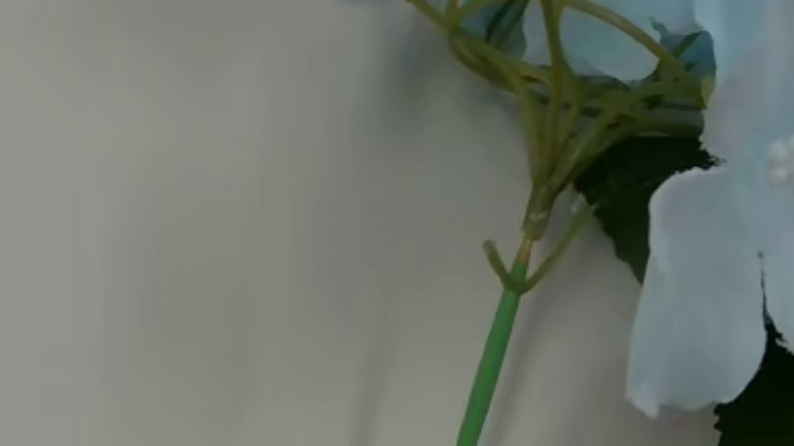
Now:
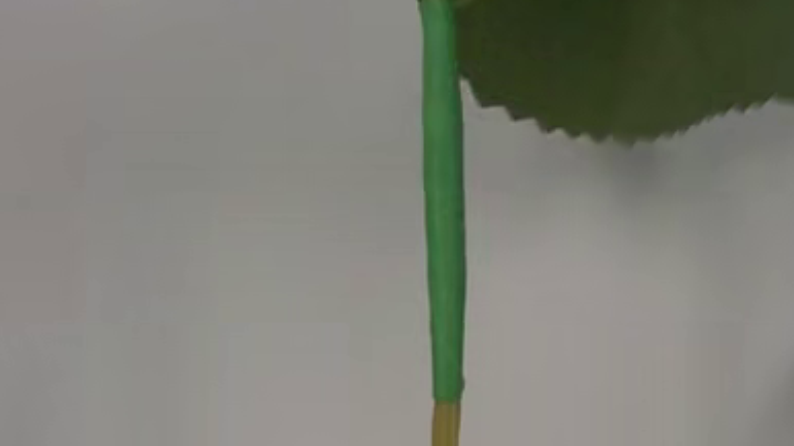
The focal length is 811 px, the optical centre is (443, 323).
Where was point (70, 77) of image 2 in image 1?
out of view
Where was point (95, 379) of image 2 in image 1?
out of view
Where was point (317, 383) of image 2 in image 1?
[12, 244]
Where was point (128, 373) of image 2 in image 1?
out of view
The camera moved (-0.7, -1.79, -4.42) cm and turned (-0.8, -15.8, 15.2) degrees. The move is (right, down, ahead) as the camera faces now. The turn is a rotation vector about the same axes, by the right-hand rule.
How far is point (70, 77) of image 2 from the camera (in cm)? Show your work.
In image 1: out of view, so can't triangulate
Estimated depth ≈ 24.2 cm
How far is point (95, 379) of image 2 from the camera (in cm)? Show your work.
In image 1: out of view, so can't triangulate
Estimated depth ≈ 23.4 cm
